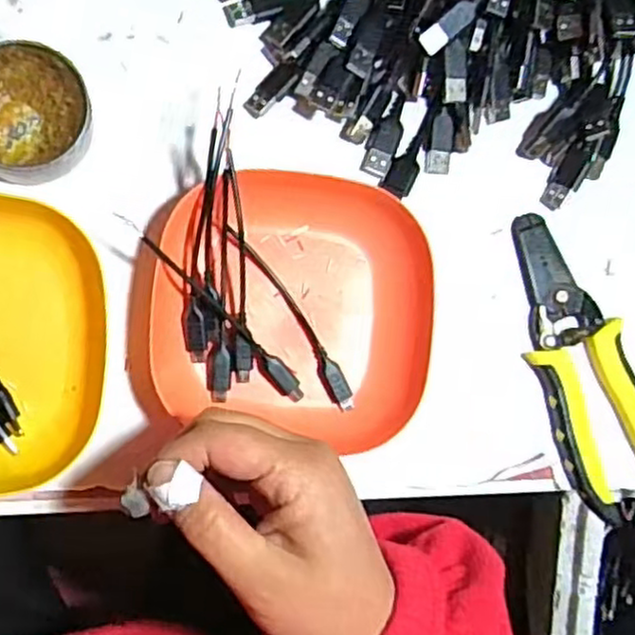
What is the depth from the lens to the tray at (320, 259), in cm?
36.8
